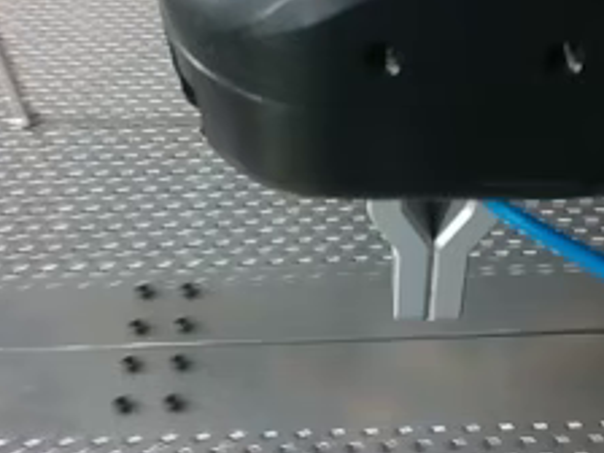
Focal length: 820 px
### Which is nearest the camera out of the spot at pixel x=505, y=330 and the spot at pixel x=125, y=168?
The spot at pixel x=505, y=330, it seems.

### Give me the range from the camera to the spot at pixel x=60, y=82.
I'd say 0.754 meters.

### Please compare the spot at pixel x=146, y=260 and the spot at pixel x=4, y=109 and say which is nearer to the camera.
That's the spot at pixel x=146, y=260.

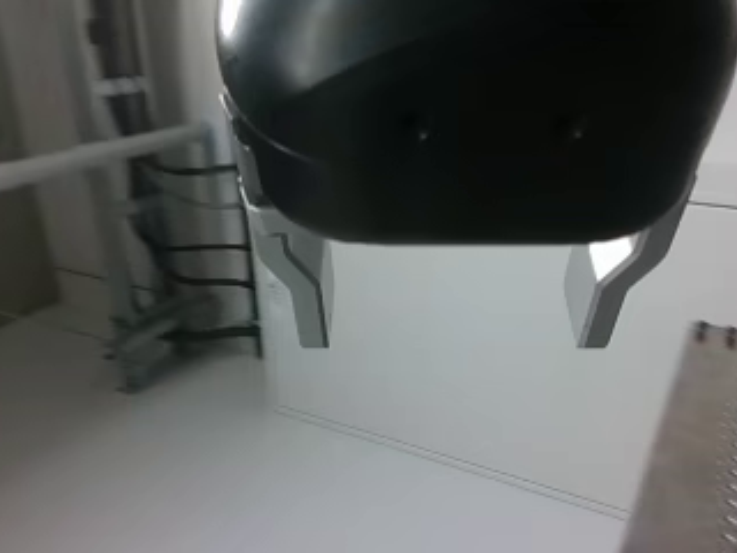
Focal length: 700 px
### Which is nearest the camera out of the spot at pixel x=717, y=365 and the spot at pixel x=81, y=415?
The spot at pixel x=717, y=365, it seems.

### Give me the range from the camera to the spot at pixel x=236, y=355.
I'd say 2.184 meters.

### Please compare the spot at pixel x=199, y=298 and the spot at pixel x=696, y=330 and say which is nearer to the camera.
That's the spot at pixel x=696, y=330.

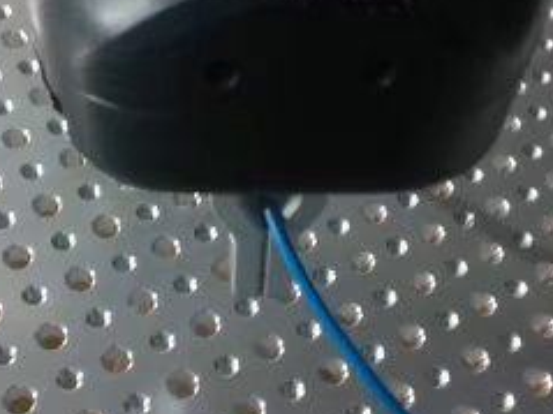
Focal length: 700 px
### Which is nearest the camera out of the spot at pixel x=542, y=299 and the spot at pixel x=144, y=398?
The spot at pixel x=144, y=398, it seems.

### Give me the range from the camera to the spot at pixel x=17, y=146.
I'd say 0.227 meters.

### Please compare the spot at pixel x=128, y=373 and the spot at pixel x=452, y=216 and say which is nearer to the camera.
That's the spot at pixel x=128, y=373.

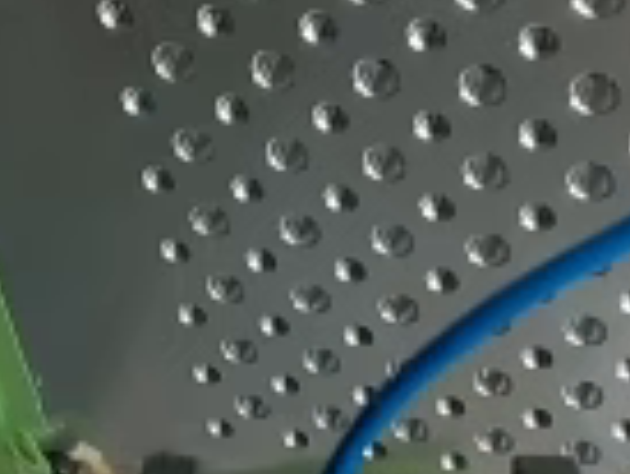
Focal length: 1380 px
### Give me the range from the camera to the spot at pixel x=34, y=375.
I'd say 0.357 meters.

